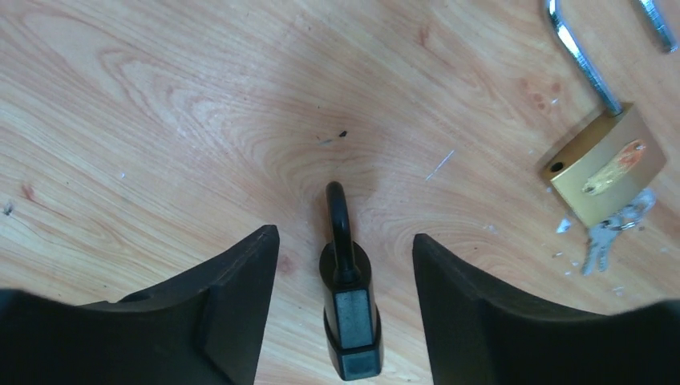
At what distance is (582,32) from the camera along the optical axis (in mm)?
173

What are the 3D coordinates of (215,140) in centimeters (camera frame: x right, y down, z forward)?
(-6.5, -2.7, 17.1)

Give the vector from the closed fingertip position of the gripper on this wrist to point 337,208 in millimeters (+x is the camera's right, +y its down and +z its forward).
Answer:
(-3, -13, 1)

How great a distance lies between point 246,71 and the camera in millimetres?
162

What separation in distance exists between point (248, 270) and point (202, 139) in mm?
90

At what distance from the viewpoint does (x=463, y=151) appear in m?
0.188

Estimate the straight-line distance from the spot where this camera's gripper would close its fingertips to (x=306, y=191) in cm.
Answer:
4.7

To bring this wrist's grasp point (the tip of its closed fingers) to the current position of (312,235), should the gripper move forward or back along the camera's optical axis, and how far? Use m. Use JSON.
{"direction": "forward", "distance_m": 0.046}

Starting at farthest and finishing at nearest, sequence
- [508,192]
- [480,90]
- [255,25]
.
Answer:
1. [508,192]
2. [480,90]
3. [255,25]

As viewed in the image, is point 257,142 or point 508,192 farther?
point 508,192

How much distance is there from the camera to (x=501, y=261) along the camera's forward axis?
217mm

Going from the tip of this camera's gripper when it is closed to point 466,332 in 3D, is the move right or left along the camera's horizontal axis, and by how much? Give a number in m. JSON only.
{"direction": "right", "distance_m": 0.030}

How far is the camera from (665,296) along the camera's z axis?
0.245 meters

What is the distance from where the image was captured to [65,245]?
181 mm

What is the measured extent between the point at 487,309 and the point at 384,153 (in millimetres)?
122

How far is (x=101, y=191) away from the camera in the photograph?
17.3 cm

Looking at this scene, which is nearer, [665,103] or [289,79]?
[289,79]

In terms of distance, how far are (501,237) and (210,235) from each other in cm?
17.0

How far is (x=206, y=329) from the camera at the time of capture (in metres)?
0.077

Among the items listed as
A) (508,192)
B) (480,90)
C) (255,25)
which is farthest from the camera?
(508,192)

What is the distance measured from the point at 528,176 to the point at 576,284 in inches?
3.67

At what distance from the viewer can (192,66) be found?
15.8cm

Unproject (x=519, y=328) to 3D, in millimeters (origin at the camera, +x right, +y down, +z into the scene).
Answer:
(29, 22, 58)

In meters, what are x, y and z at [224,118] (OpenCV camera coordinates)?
(-0.059, -0.038, 0.168)

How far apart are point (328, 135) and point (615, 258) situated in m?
0.207

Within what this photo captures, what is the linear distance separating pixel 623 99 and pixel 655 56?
2.5 centimetres
